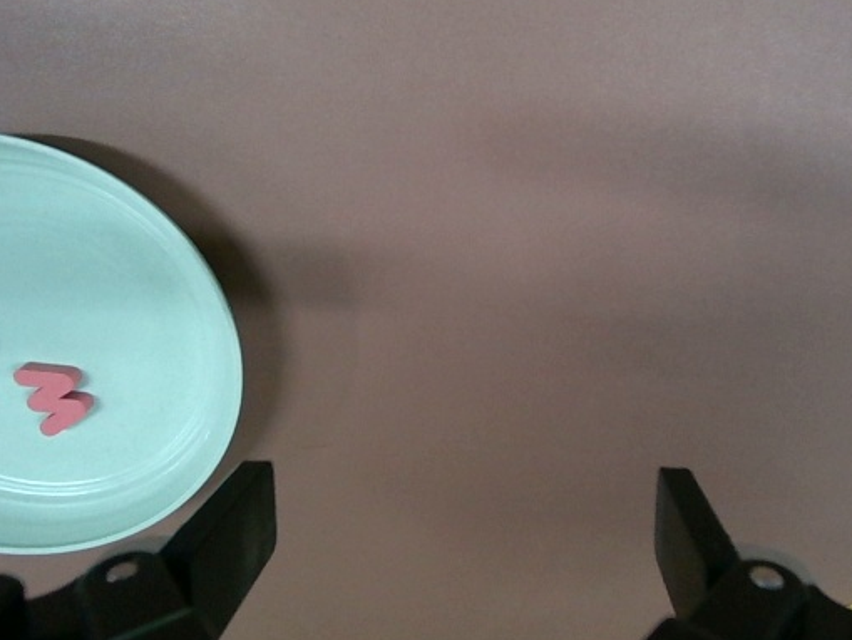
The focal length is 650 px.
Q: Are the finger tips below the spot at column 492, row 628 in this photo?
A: No.
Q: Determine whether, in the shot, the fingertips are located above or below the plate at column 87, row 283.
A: Below.
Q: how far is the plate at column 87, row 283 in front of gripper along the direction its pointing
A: ~133 millimeters.
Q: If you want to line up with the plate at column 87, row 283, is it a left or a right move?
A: Left.
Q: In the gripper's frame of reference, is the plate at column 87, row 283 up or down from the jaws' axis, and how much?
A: 37 millimeters up.
